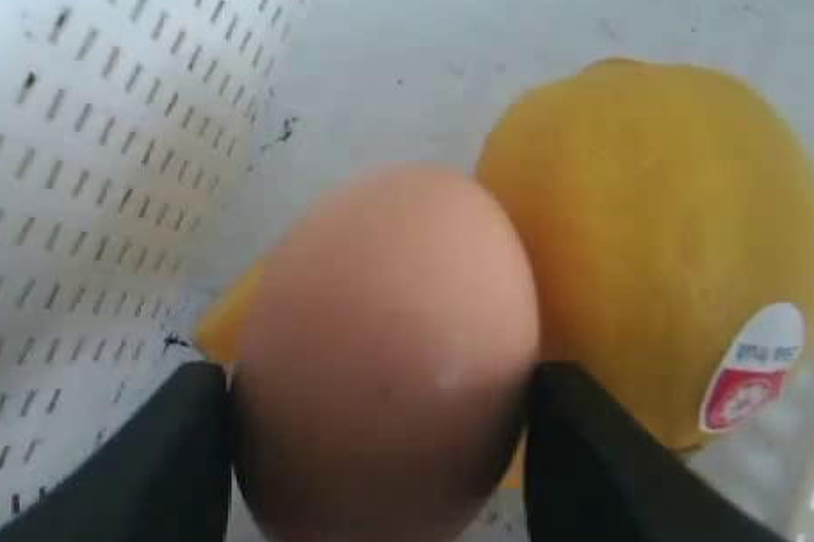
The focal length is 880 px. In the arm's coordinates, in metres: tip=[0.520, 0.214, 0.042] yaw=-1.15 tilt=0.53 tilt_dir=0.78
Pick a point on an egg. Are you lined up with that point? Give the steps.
Egg: at (387, 309)
Where the gripper would land: (370, 415)
Offset right in the image ≈ 0.006 m
Offset up in the image ≈ 0.015 m
Image right, in the arm's axes = (cos(yaw), sin(yaw)) = (cos(-1.15), sin(-1.15)) = (0.408, -0.913)
Image up, in the arm's axes = (-sin(yaw), cos(yaw)) = (0.913, 0.408)
Move = offset right × image right + offset up × image up = 0.006 × (0.408, -0.913) + 0.015 × (0.913, 0.408) = (0.016, 0.001) m
Target = tip + move = (0.520, 0.214) + (0.016, 0.001) = (0.536, 0.215) m
Length of the move = √(0.016² + 0.001²) = 0.016 m
Lined up (within 0.02 m)? 0.016 < 0.02, so yes
